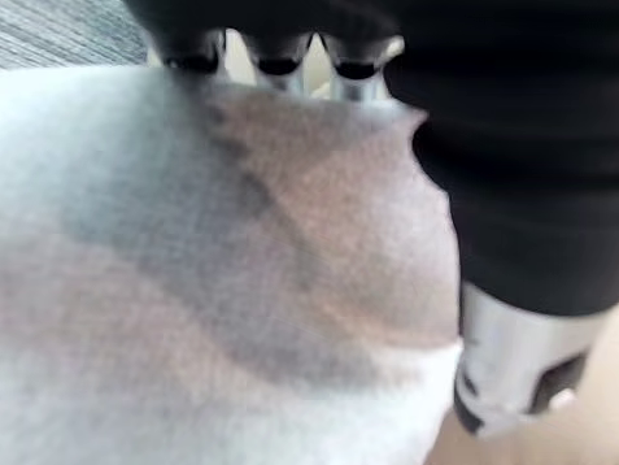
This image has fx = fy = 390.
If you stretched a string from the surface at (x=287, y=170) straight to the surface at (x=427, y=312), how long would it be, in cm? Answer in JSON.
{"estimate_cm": 6.2}
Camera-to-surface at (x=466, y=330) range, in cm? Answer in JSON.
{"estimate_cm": 8.0}
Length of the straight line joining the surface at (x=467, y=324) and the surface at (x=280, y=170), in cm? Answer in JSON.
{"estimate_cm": 7.5}
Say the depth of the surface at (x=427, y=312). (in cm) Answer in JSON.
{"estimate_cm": 11.3}
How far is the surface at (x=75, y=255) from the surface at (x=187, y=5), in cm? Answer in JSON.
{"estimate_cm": 7.1}
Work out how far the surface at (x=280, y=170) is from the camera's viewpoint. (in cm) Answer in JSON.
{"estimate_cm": 12.6}
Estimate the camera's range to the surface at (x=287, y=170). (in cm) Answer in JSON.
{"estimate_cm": 12.7}
